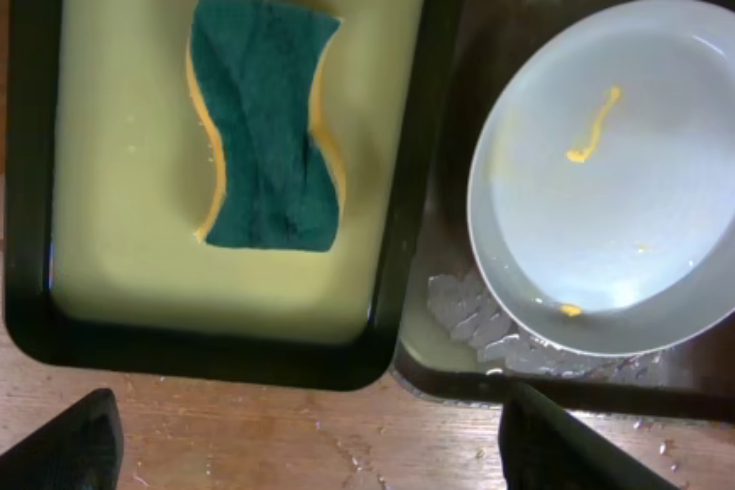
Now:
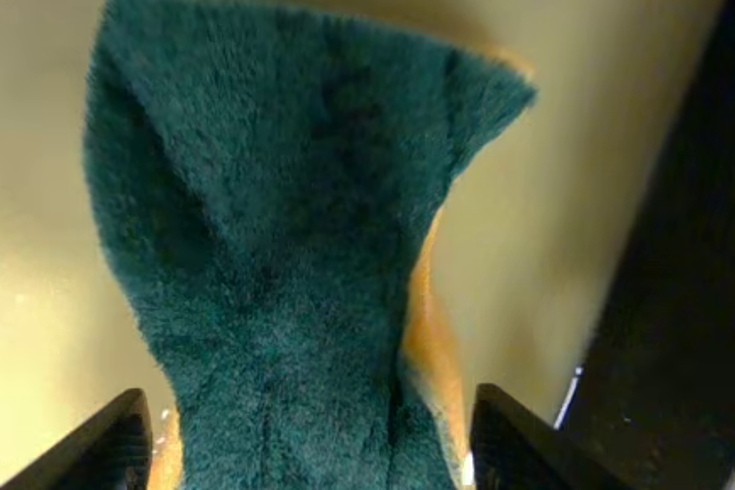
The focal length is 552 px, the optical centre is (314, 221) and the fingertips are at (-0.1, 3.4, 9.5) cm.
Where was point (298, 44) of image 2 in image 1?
[261, 12]
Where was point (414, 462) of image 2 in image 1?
[315, 169]
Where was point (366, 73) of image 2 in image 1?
[280, 18]
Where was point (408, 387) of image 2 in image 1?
[311, 141]
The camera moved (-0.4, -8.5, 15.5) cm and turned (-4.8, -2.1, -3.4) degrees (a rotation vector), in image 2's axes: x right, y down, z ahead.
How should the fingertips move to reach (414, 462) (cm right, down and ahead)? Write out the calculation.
Match in image 1: (315, 169)
Lens distortion: small
Without the rotation = (315, 169) rotated by (4.8, 2.1, 3.4) degrees = (340, 123)
Parallax in y = 123 − 462 = -339 px
Pixels from centre = 123 − 221 = -98 px
Depth = (focal length × move down − pixels from centre × move ahead) ÷ parallax = (552 × (-8.5) − (-98) × 15.5) ÷ (-339) = (-4692 − (-1519)) ÷ (-339) = -3173 ÷ (-339) = 9.4 cm
Right of the camera = (x − centre x) × depth ÷ focal length = (414 − 314) × 9.4 ÷ 552 = 1.7 cm
Down from the camera = (y − centre y) × depth ÷ focal length = (462 − 221) × 9.4 ÷ 552 = 4.1 cm
Offset = (right, down, depth) − fingertips = (1.7, 4.1, 9.4) − (-0.1, 3.4, 9.5) = (1.8, 0.7, -0.1) cm
Between the fingers? yes
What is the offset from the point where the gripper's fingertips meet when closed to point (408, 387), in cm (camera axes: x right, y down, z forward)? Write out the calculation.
Match in image 1: (311, 141)
Lens distortion: small
Without the rotation = (311, 141) rotated by (4.8, 2.1, 3.4) degrees = (338, 94)
Parallax in y = 94 − 387 = -293 px
Pixels from centre = 94 − 221 = -127 px
Depth = (focal length × move down − pixels from centre × move ahead) ÷ parallax = (552 × (-8.5) − (-127) × 15.5) ÷ (-293) = (-4692 − (-1968.5)) ÷ (-293) = -2723.5 ÷ (-293) = 9.3 cm
Right of the camera = (x − centre x) × depth ÷ focal length = (408 − 314) × 9.3 ÷ 552 = 1.6 cm
Down from the camera = (y − centre y) × depth ÷ focal length = (387 − 221) × 9.3 ÷ 552 = 2.8 cm
Offset = (right, down, depth) − fingertips = (1.6, 2.8, 9.3) − (-0.1, 3.4, 9.5) = (1.7, -0.6, -0.2) cm
Between the fingers? yes
